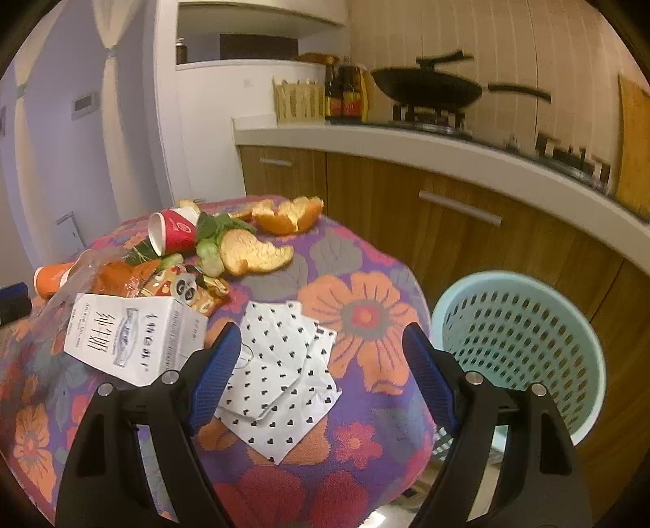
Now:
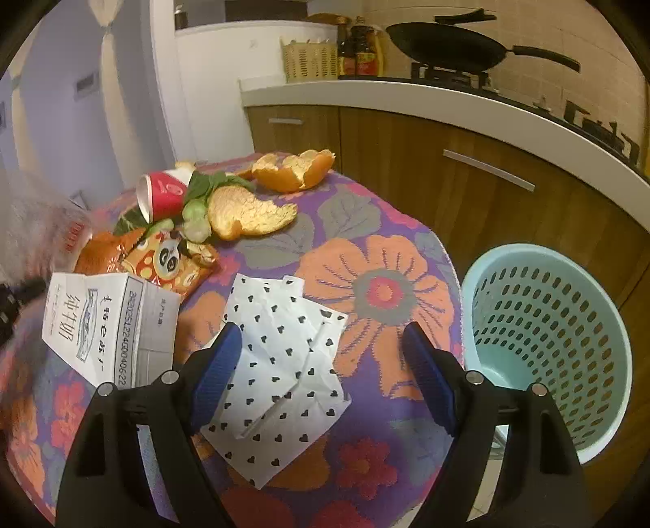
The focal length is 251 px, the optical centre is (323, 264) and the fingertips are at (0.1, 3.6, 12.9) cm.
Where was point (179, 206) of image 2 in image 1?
[190, 243]
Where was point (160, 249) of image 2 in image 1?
[176, 280]
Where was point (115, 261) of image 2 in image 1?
[135, 287]
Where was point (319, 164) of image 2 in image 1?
[311, 211]
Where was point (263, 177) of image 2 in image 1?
[261, 221]
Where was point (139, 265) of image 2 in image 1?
[157, 293]
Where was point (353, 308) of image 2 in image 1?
[341, 328]
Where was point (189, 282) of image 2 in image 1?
[205, 309]
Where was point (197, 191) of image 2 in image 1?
[206, 232]
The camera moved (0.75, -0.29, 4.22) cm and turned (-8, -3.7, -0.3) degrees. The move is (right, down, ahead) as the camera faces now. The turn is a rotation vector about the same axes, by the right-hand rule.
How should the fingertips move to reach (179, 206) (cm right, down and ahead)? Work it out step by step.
Match in image 1: (190, 243)
Lens distortion: too large to triangulate
Depth by eye: about 21.5 cm
Right of the camera: about -14.3 cm
Down from the camera: about -5.8 cm
From the fingertips = (right, down, depth) - fingertips = (-14.3, -5.8, 21.5) - (0.1, 3.6, 12.9) = (-14.4, -9.4, 8.6) cm
Is that point where the fingertips would close? no
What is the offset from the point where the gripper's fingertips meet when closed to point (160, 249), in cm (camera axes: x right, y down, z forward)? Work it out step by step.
Match in image 1: (176, 280)
Lens distortion: too large to triangulate
Depth by eye: about 16.9 cm
Right of the camera: about -13.0 cm
Down from the camera: about -1.2 cm
From the fingertips = (right, down, depth) - fingertips = (-13.0, -1.2, 16.9) - (0.1, 3.6, 12.9) = (-13.1, -4.8, 4.0) cm
Is that point where the fingertips would close? no
